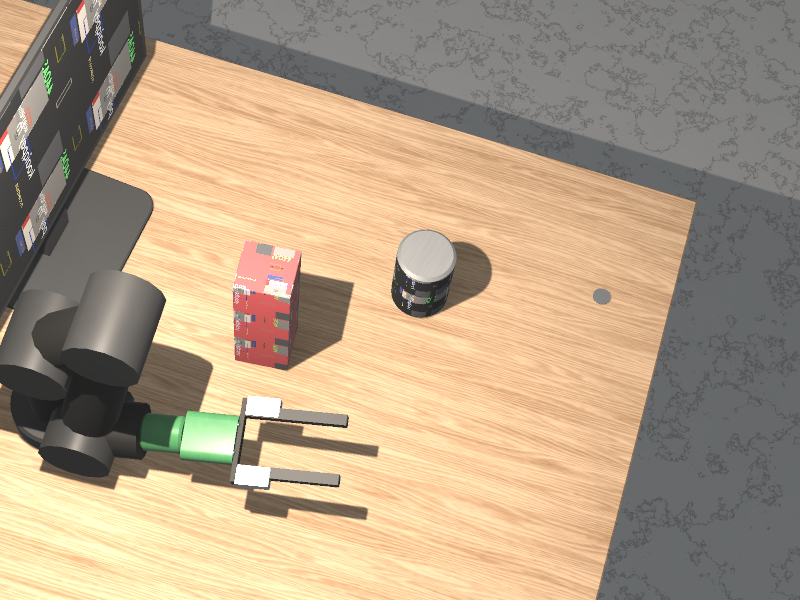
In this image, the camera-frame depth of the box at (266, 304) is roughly 1.87 metres.
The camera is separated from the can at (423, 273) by 1.99 metres.
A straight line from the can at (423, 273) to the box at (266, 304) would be 0.22 metres long.
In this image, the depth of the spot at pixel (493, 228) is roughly 2.15 metres.
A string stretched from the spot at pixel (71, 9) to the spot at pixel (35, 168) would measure 0.19 metres.
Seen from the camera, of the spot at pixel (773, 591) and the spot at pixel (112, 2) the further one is the spot at pixel (773, 591).
